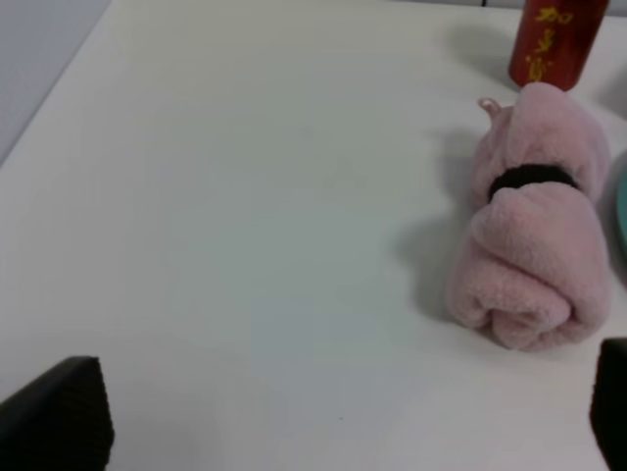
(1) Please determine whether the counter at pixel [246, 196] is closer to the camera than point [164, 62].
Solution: yes
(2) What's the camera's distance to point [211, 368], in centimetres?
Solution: about 38.2 centimetres
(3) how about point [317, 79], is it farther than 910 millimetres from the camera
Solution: no
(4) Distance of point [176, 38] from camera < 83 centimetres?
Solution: yes
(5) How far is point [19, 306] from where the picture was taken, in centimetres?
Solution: about 41.5 centimetres
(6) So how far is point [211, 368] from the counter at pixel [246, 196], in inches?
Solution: about 5.9 inches
